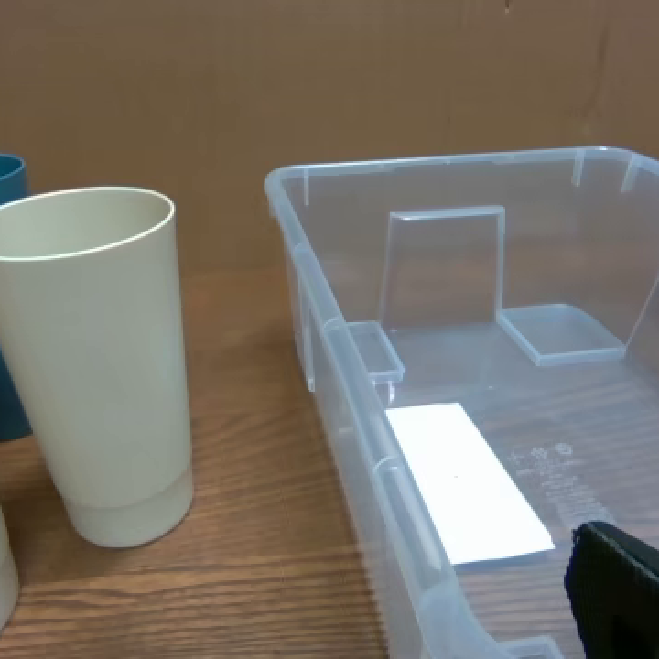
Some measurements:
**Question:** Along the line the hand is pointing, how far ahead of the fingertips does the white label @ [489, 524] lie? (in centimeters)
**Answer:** 15.9

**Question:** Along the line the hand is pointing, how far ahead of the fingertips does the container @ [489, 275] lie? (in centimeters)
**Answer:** 36.9

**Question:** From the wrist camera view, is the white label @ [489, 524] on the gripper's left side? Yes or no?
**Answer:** no

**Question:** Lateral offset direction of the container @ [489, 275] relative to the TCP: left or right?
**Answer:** right

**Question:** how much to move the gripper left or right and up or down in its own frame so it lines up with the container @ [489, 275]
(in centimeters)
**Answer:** right: 16.2, then down: 9.4

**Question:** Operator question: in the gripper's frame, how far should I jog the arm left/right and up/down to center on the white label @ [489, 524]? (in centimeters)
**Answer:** right: 10.6, then down: 15.0

